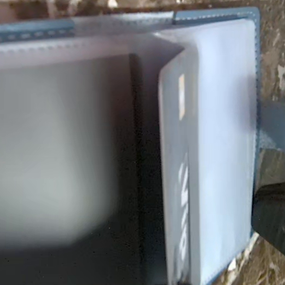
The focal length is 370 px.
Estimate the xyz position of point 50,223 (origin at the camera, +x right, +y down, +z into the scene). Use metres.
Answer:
(-0.020, 0.016, 0.088)

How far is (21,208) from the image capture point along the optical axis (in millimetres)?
82

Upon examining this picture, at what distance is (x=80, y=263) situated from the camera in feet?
0.319

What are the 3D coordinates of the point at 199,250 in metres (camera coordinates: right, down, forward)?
(0.022, 0.036, 0.141)

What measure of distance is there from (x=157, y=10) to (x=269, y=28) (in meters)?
0.087

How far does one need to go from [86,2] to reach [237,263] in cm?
13.9

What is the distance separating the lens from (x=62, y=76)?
84mm

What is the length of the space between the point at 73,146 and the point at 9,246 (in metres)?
0.023

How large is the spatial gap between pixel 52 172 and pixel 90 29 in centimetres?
3.4

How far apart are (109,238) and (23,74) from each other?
48 mm

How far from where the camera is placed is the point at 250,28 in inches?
5.74

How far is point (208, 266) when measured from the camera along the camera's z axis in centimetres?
15.0

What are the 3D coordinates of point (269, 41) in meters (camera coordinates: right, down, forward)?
(0.065, -0.048, 0.177)

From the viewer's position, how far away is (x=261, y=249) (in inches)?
8.04

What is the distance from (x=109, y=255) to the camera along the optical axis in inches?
4.10

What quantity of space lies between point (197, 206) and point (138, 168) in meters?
0.039

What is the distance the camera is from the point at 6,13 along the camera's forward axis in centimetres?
7.9

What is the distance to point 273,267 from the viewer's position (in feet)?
0.723
